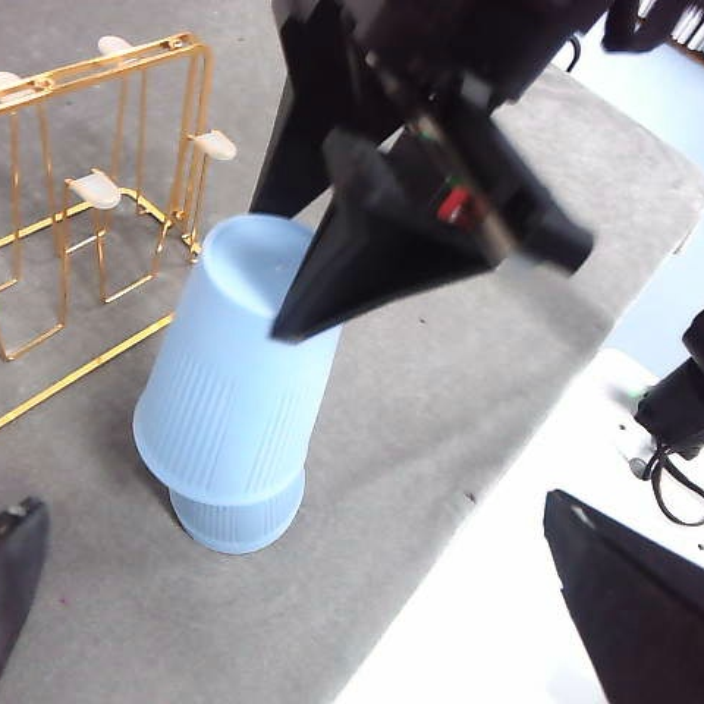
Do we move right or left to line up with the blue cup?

Left

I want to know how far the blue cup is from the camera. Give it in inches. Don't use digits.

Eleven inches

